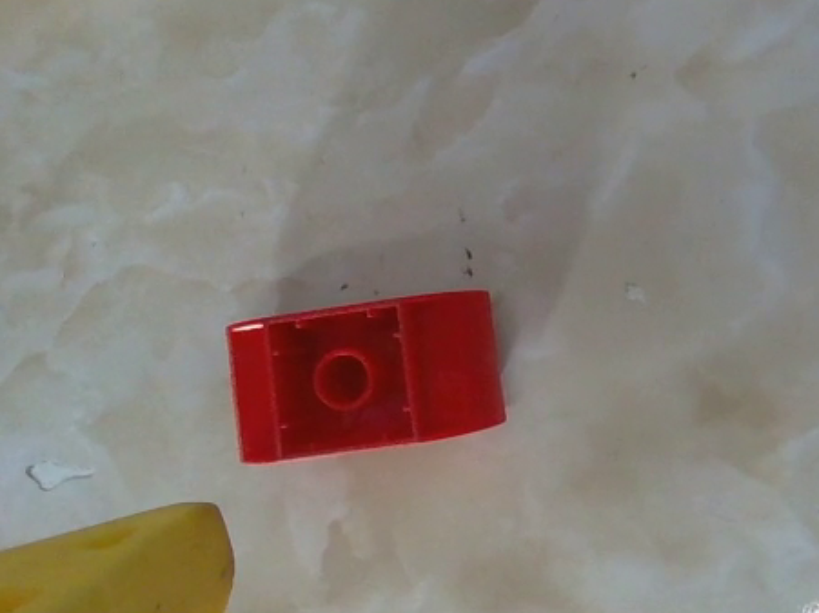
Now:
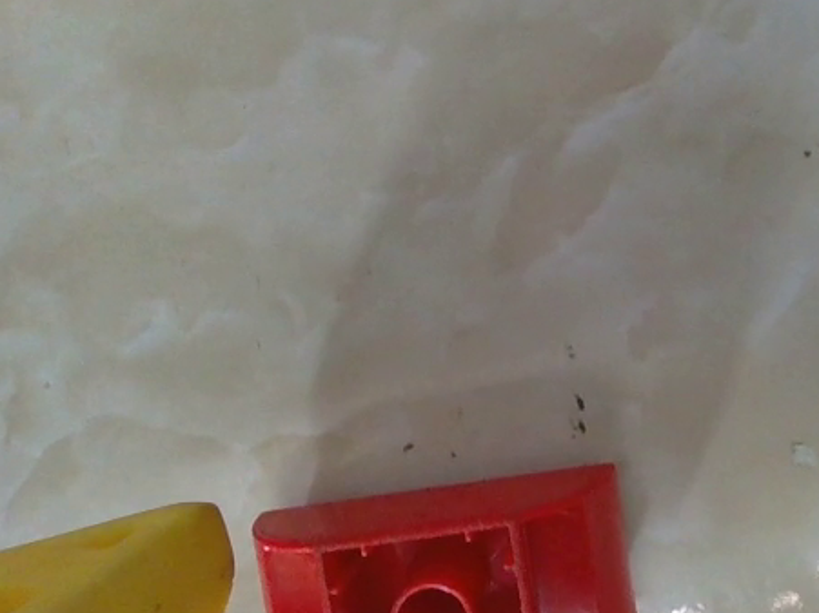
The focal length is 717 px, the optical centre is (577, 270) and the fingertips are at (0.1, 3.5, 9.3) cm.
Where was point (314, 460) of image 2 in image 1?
[276, 297]
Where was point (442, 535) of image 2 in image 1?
[350, 313]
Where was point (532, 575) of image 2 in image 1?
[413, 341]
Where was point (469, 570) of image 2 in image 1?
[372, 346]
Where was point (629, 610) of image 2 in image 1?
[493, 387]
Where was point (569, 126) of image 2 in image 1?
[464, 58]
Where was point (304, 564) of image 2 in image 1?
[256, 337]
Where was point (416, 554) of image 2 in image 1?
[335, 332]
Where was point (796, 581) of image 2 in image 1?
[629, 389]
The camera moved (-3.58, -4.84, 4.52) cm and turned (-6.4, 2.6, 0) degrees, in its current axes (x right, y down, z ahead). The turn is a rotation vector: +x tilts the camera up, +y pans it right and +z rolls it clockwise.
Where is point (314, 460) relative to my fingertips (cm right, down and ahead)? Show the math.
Same point in image 1: (276, 297)
Lens distortion: small
Corrected for the turn = (276, 297) rotated by (6.4, -2.6, 0) degrees = (236, 217)
Disparity in y = 217 - 460 = -243 px
Pixels from centre = 217 - 270 = -53 px
Depth = (focal length * move down - pixels from centre * move ahead) / disparity = (717 * (-4.84) - (-53) * 4.52) / (-243) = (-3470.28 - (-239.56)) / (-243) = -3230.72 / (-243) = 13.3 cm
Right of the camera = (x - centre x) * depth / focal length = (314 - 577) * 13.3 / 717 = -4.9 cm
Down from the camera = (y - centre y) * depth / focal length = (460 - 270) * 13.3 / 717 = 3.5 cm
Offset = (right, down, depth) - fingertips = (-4.9, 3.5, 13.3) - (0.1, 3.5, 9.3) = (-5.0, 0.0, 4.0) cm
Would the fingertips close on that exact spot? no
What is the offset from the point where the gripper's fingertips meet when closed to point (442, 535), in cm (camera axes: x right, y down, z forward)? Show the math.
Same point in image 1: (350, 313)
Lens distortion: small
Corrected for the turn = (350, 313) rotated by (6.4, -2.6, 0) degrees = (314, 233)
Disparity in y = 233 - 535 = -302 px
Pixels from centre = 233 - 270 = -37 px
Depth = (focal length * move down - pixels from centre * move ahead) / disparity = (717 * (-4.84) - (-37) * 4.52) / (-302) = (-3470.28 - (-167.24)) / (-302) = -3303.04 / (-302) = 10.9 cm
Right of the camera = (x - centre x) * depth / focal length = (442 - 577) * 10.9 / 717 = -2.1 cm
Down from the camera = (y - centre y) * depth / focal length = (535 - 270) * 10.9 / 717 = 4.0 cm
Offset = (right, down, depth) - fingertips = (-2.1, 4.0, 10.9) - (0.1, 3.5, 9.3) = (-2.2, 0.5, 1.6) cm
Would the fingertips close on that exact spot? maybe
